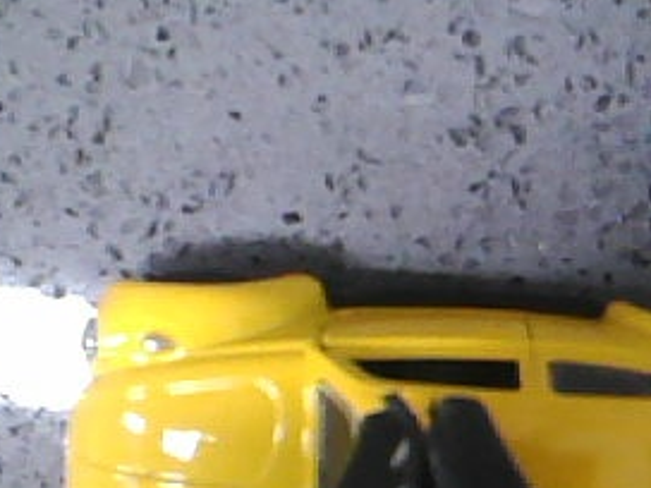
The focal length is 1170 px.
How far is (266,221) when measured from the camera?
171 millimetres

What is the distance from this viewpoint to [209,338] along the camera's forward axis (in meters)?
0.152

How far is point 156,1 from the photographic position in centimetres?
17.0

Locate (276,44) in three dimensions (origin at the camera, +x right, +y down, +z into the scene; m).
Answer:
(-0.007, -0.029, 0.169)

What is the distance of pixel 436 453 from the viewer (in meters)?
0.105

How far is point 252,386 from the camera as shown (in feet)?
0.483

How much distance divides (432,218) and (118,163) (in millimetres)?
46

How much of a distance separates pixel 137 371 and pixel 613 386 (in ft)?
0.197

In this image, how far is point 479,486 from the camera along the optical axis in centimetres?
9.8

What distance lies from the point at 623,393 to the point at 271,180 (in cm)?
6.0

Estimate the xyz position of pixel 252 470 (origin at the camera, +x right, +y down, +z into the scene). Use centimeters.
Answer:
(-0.9, 2.7, 14.6)

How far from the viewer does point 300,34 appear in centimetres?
16.8

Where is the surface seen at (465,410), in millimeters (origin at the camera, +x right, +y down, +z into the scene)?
(14, 17, 117)

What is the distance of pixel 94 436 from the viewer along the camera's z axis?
15.4cm

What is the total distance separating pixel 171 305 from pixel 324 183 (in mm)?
30

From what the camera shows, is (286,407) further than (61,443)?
No

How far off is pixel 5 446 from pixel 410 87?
7.9cm

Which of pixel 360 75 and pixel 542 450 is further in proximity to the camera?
pixel 360 75

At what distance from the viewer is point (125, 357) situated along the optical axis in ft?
0.507

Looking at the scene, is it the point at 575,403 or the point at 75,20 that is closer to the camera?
the point at 575,403
